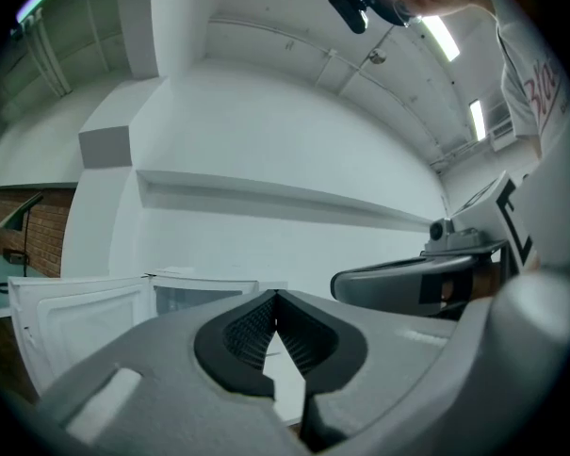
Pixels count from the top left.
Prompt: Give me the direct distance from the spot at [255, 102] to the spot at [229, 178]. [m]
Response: 0.745 m

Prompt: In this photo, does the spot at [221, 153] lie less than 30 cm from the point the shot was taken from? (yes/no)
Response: no

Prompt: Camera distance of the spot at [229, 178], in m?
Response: 0.682 m

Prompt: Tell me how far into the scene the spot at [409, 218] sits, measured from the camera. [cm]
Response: 148.6 cm

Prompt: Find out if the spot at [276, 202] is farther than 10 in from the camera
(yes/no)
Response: yes

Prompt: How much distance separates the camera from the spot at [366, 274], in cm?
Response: 8.4 cm

